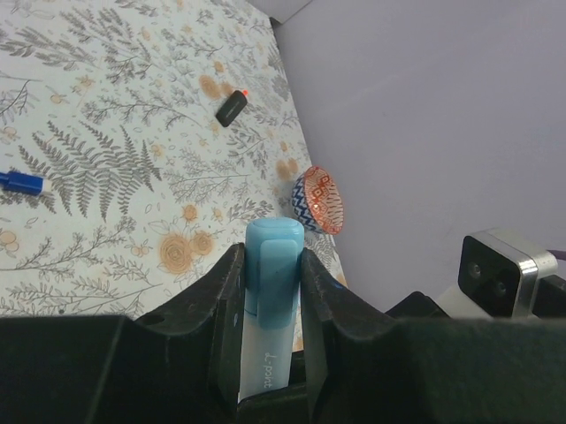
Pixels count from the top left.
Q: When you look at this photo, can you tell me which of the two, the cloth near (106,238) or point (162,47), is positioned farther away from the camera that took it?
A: point (162,47)
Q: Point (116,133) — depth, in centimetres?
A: about 36.1 centimetres
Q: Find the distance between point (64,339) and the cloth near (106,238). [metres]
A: about 0.319 metres
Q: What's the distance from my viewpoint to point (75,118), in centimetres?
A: about 33.0 centimetres
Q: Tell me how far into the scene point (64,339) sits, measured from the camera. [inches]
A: about 1.3 inches
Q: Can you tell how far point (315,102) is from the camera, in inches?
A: about 29.0 inches
